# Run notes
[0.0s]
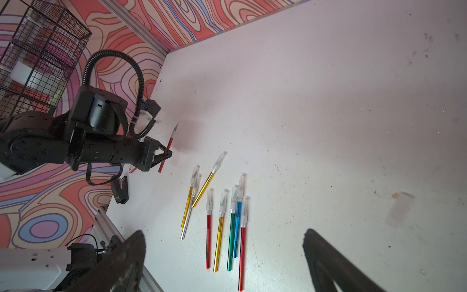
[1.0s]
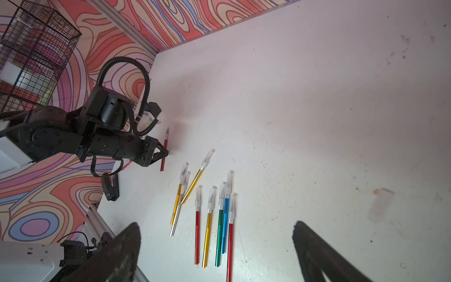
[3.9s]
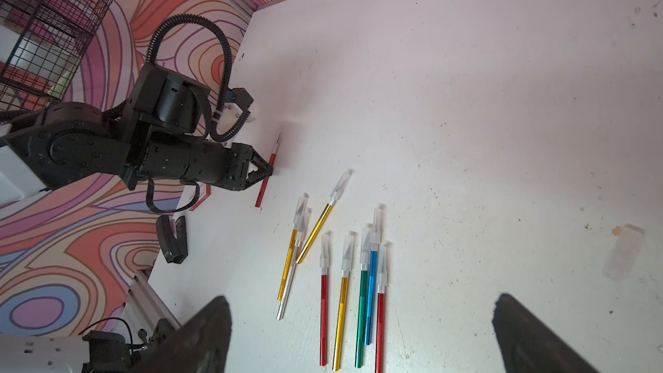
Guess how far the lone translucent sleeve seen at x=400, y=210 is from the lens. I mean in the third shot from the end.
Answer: 0.208 m.
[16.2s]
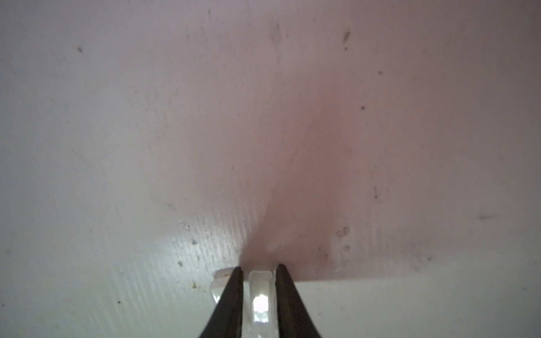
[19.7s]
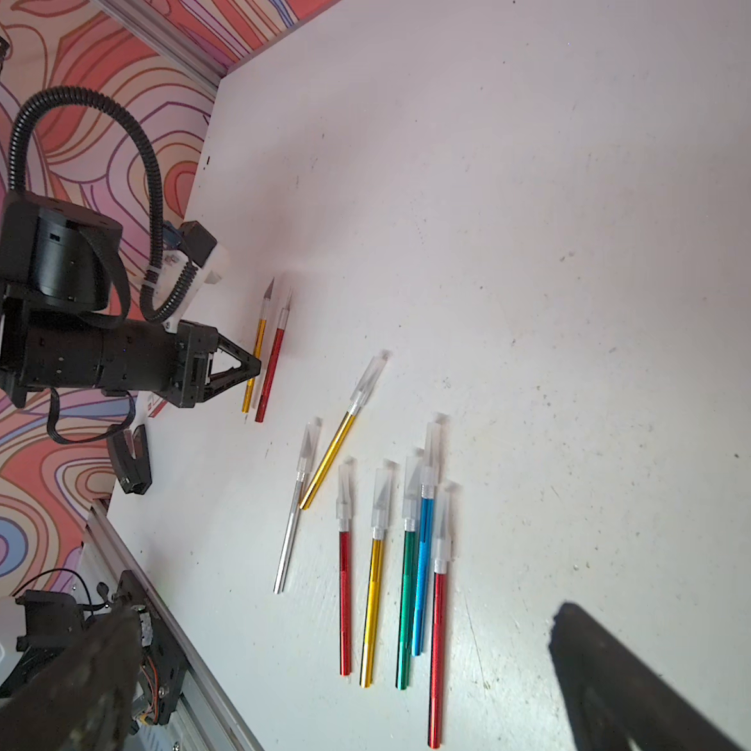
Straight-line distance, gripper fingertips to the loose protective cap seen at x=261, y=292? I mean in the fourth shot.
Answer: 0.008 m.
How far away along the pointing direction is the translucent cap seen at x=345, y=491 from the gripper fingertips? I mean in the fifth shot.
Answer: 0.217 m.
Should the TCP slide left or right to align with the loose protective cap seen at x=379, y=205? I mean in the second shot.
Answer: Right.
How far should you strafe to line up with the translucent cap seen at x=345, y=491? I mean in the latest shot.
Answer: 0.005 m left.
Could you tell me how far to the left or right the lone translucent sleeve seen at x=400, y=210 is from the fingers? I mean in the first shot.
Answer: 0.222 m right.
